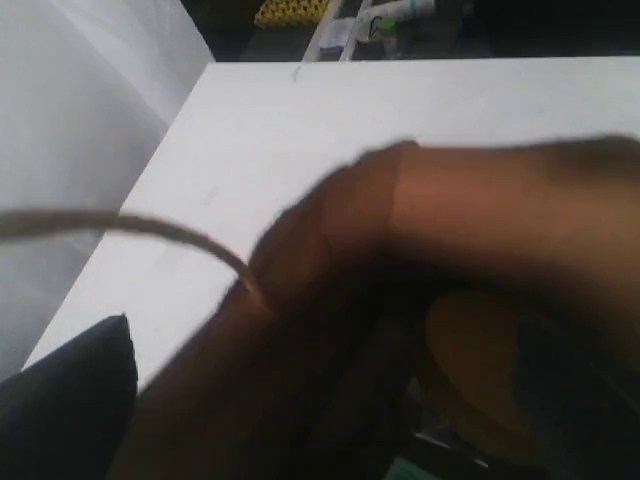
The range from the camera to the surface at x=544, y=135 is 489 millimetres.
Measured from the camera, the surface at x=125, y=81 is 701 millimetres away.
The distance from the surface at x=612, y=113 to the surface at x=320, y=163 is 295 millimetres.
